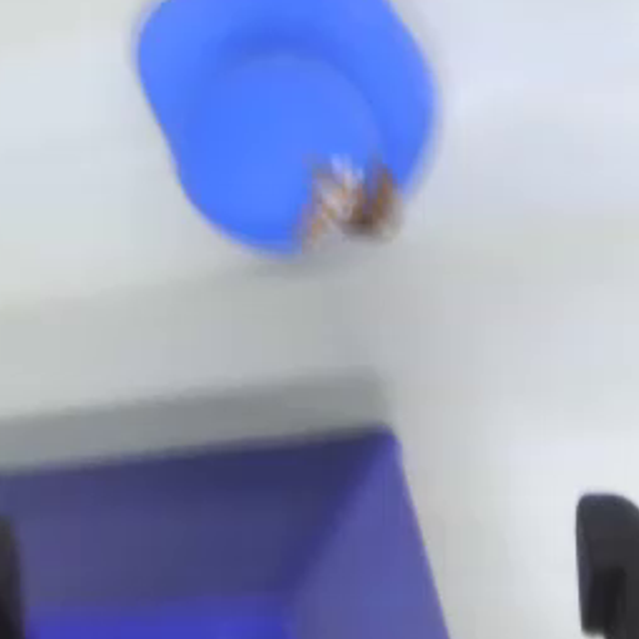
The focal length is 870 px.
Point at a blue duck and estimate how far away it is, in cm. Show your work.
Location: (283, 101)
Edge pixels: (167, 145), (419, 44)
Size in pixels = √((419 − 167)² + (145 − 44)²) = 271 px
Physical size ≈ 7.6 cm
Distance = focal length × physical size / size in pixels = 870 × 7.6 / 271 = 24.4 cm
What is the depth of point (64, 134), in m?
0.266
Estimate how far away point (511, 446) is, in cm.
24.7
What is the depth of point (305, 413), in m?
0.259
